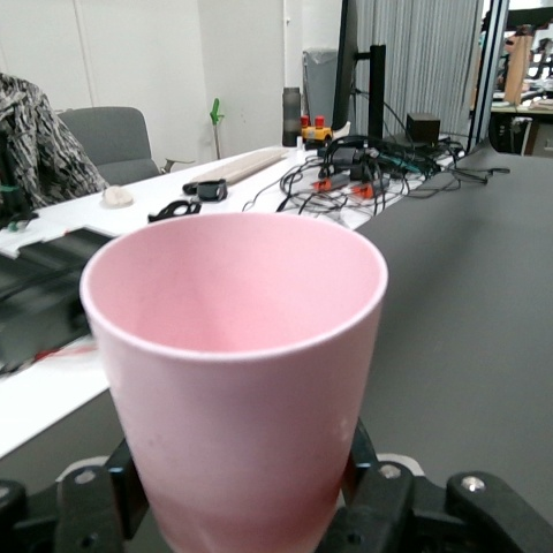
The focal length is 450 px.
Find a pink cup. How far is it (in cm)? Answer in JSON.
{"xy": [234, 322], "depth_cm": 14.8}
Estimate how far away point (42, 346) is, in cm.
49.8
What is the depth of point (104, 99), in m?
2.198
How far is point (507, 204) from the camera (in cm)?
94.2
